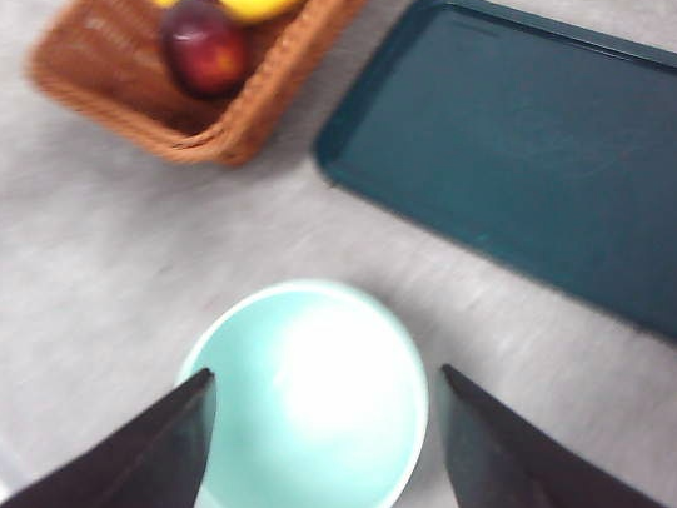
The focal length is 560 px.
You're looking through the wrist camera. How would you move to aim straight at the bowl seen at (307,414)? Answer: 0.9 cm left, 12.5 cm down
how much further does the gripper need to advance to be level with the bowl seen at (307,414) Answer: 15.3 cm
